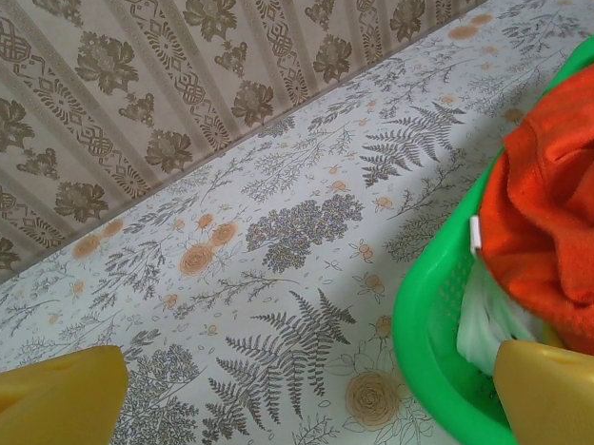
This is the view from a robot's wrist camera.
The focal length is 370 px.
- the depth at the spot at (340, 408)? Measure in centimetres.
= 27.4
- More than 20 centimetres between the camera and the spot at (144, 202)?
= Yes.
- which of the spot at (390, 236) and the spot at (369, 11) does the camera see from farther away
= spot at (369, 11)
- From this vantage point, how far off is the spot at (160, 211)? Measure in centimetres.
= 48.9
